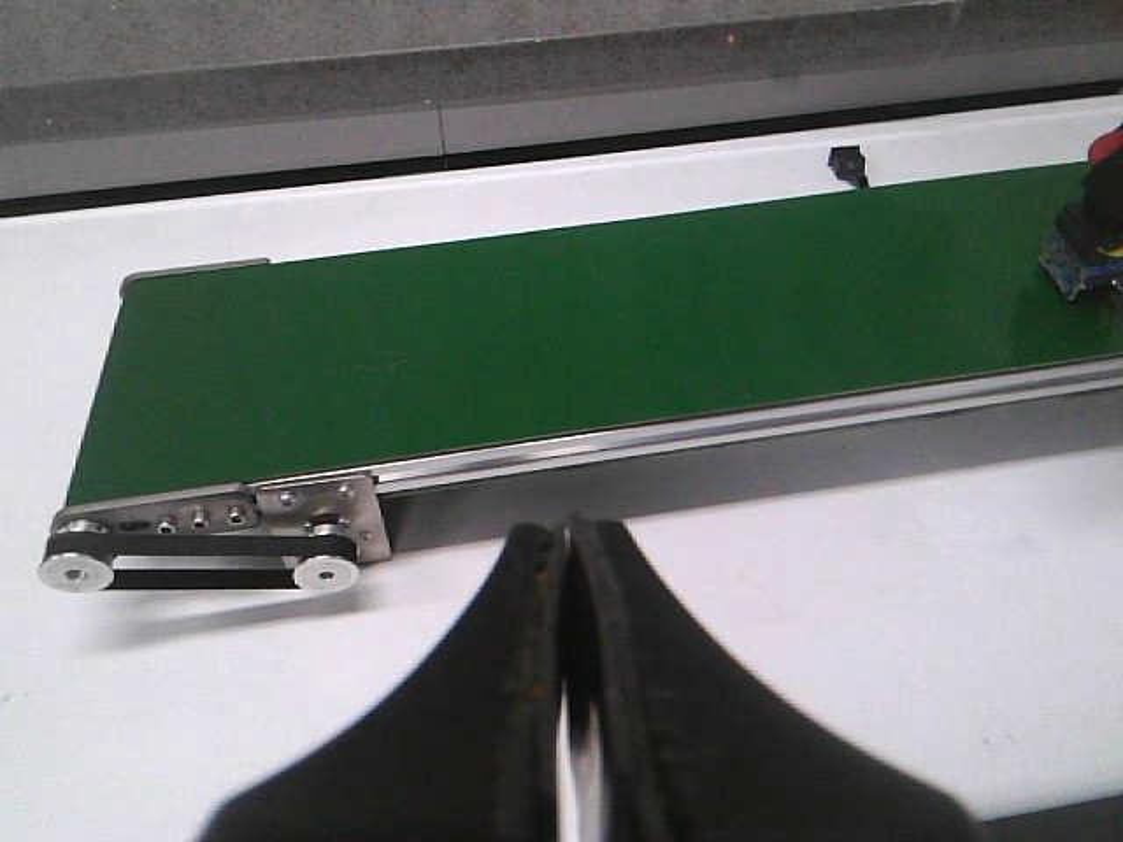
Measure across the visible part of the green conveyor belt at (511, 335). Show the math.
Physical span ~ 46.6 cm
Opposite edges: (98, 393), (1034, 262)
Span in pixels = sqrt((1034 - 98)**2 + (393 - 262)**2) = 945 px
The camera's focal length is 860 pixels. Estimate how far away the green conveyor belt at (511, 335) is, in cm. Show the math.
Distance = focal length * physical span / span in pixels = 860 * 46.6 / 945 = 42.4 cm
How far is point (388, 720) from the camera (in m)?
0.07
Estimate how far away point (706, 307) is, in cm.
43.3
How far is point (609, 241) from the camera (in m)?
0.47
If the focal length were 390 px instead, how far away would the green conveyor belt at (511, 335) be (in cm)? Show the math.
Distance = focal length * physical span / span in pixels = 390 * 46.6 / 945 = 19.2 cm
